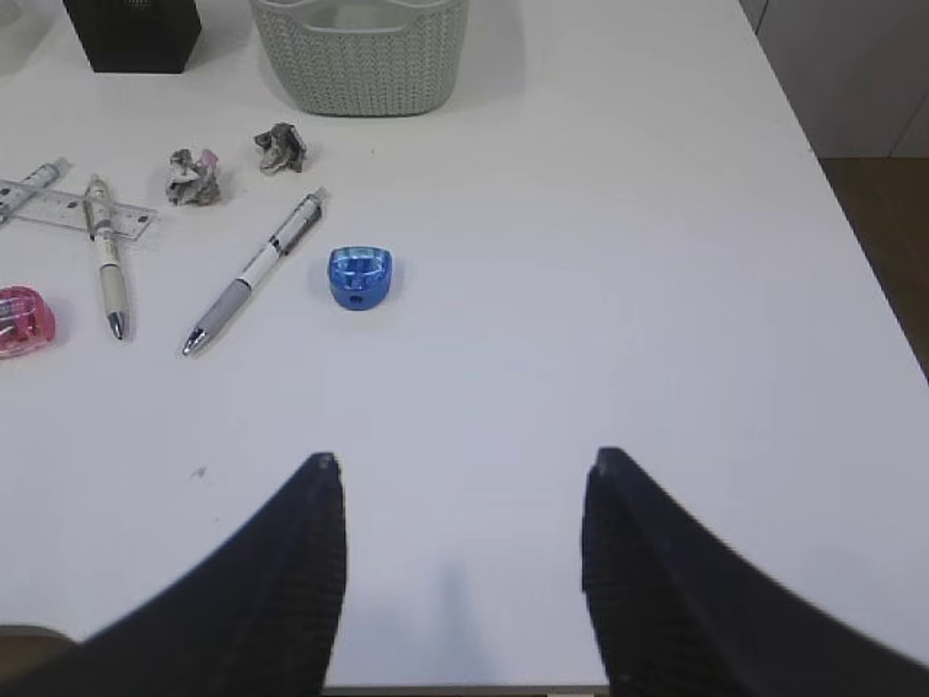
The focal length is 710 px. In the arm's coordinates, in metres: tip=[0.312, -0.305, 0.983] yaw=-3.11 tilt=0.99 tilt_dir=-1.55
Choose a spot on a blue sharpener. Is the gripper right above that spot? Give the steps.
Blue sharpener: pixel (360, 278)
Spot straight below the gripper: (447, 654)
Gap right in the picture ≈ -0.049 m
Gap up in the picture ≈ 0.201 m
Picture right, in the arm's axes = (cos(yaw), sin(yaw)) = (cos(-3.11), sin(-3.11)) = (-1.000, -0.032)
Picture up, in the arm's axes = (-sin(yaw), cos(yaw)) = (0.032, -1.000)
Move = gap right · picture right + gap up · picture up = -0.049 · (-1.000, -0.032) + 0.201 · (0.032, -1.000) = (0.055, -0.199) m
Goal = tip + move = (0.312, -0.305) + (0.055, -0.199) = (0.367, -0.504) m
Distance to move = √(0.055² + (-0.199)²) = 0.206 m
Lined up (within 0.02 m)? 0.206 ≥ 0.02, so no
